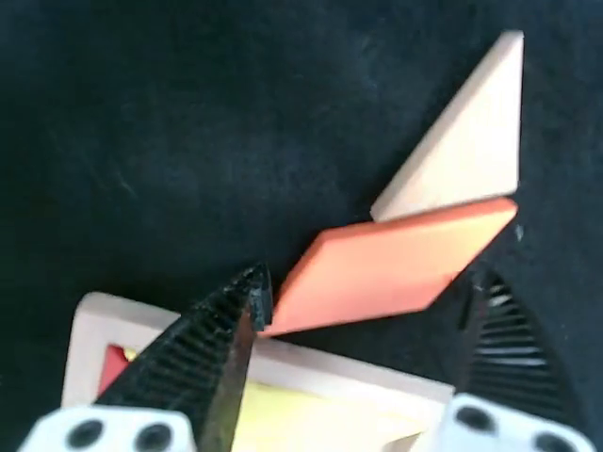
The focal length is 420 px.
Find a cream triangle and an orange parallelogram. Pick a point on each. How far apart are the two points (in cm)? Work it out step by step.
Cream triangle: pixel (466, 155), depth: about 10.5 cm
Orange parallelogram: pixel (396, 264), depth: about 11.6 cm
Difference in the image plane: about 3.1 cm
Depth difference = 11.6 - 10.5 = 1.1 cm
Straight-line distance = sqrt(difference in the image plane^2 + depth difference^2) = sqrt(3.1^2 + 1.1^2) = 3.3 cm
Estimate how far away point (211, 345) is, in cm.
9.5
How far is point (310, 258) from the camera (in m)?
0.12
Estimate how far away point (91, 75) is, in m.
0.10
